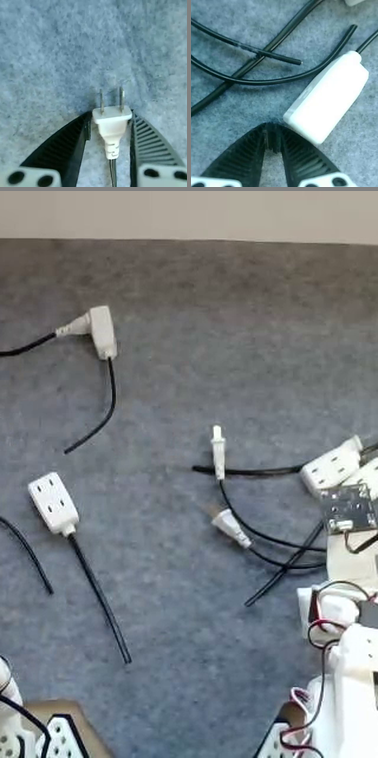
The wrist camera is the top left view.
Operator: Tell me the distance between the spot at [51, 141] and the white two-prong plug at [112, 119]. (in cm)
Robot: 3.8 cm
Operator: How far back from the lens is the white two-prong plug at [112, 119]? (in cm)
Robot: 10.9 cm
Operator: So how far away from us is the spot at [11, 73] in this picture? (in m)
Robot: 0.108 m
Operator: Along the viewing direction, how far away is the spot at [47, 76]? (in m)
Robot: 0.109 m
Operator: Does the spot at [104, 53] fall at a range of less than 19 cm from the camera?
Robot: yes
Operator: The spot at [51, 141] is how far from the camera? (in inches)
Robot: 3.9 in
